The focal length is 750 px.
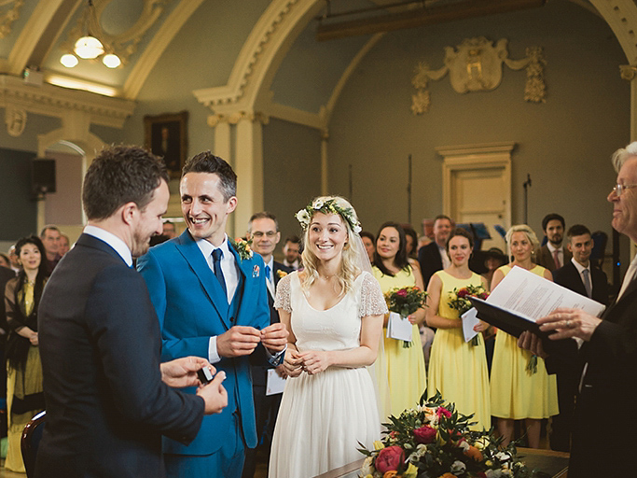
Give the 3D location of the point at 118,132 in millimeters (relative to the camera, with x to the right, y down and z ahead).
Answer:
(-3754, -2006, 13988)

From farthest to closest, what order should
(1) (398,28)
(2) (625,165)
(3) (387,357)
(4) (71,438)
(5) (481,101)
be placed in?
(5) (481,101) > (1) (398,28) > (3) (387,357) > (2) (625,165) > (4) (71,438)

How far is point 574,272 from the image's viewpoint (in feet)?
21.0

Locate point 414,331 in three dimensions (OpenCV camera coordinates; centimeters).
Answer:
(72, 70, 560)

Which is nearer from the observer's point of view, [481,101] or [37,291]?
[37,291]

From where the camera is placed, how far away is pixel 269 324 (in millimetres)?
2731

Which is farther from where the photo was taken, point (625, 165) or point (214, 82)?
point (214, 82)

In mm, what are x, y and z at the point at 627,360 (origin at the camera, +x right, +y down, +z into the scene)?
(823, 325, 2006)

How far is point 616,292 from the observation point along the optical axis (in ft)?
20.4

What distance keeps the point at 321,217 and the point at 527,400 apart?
9.61 feet

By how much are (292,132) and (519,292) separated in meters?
12.0

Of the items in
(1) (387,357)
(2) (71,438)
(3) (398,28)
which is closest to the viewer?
(2) (71,438)

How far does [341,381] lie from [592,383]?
1.50 meters

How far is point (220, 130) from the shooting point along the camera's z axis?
1283 cm

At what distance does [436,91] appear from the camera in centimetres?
1426

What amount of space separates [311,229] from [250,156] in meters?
8.96

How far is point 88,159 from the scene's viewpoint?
534 inches

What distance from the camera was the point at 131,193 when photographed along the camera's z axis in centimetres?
196

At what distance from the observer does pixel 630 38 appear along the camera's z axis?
9398 millimetres

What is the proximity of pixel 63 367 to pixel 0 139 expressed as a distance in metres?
11.3

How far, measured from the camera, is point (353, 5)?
13525mm

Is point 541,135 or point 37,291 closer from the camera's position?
point 37,291

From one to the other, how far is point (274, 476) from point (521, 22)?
11.8 meters
